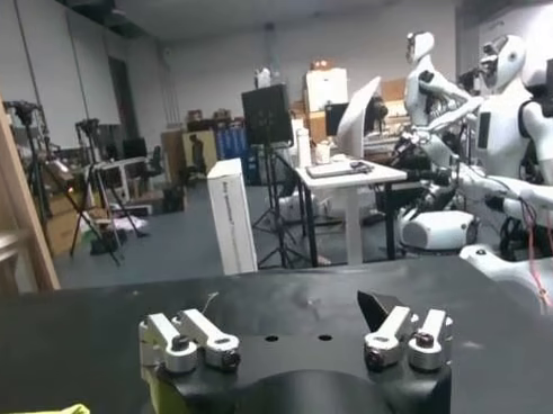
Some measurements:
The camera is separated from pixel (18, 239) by 3.9 ft.
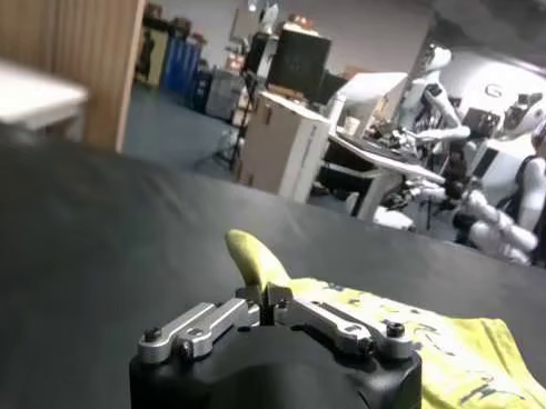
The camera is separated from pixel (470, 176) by 6.7 ft.
